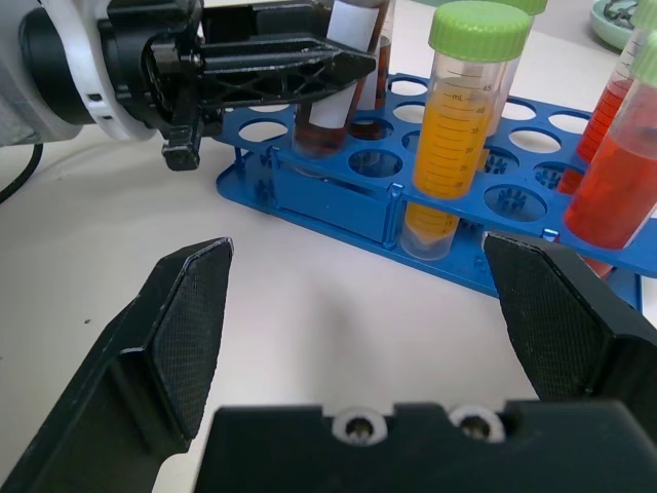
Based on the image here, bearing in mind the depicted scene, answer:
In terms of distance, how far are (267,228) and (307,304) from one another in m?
0.060

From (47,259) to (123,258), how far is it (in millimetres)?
42

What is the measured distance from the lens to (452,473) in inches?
1.69

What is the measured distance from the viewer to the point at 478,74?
0.148 metres

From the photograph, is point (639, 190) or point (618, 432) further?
point (639, 190)

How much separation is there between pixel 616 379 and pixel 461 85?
0.395 feet

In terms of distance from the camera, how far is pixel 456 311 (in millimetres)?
198

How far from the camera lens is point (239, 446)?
46 millimetres

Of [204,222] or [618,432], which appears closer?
[618,432]

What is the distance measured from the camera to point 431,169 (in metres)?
0.181

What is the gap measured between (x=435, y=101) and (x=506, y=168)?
7.6 cm

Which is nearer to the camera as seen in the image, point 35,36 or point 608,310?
point 608,310

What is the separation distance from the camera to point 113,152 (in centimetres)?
29.1

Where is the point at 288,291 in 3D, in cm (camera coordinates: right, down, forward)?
(-1.8, 2.3, 20.5)

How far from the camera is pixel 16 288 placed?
205 millimetres

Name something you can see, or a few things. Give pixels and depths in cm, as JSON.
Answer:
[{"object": "green-capped orange tube", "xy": [456, 122], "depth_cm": 16.2}]

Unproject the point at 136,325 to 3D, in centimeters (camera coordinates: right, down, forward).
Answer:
(-3.0, 1.3, 6.4)

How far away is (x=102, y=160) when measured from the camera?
28.4cm
